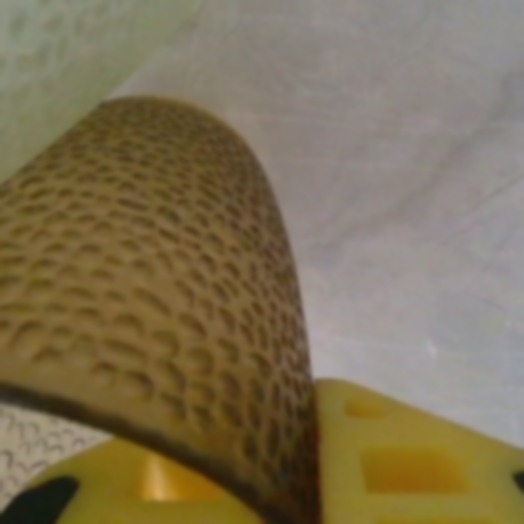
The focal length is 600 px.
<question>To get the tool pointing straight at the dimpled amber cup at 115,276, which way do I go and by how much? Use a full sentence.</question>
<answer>Pointing the fingers straight at the dimpled amber cup at 115,276 calls for a shift of 0.019 meters to the left and 0.036 meters up.</answer>
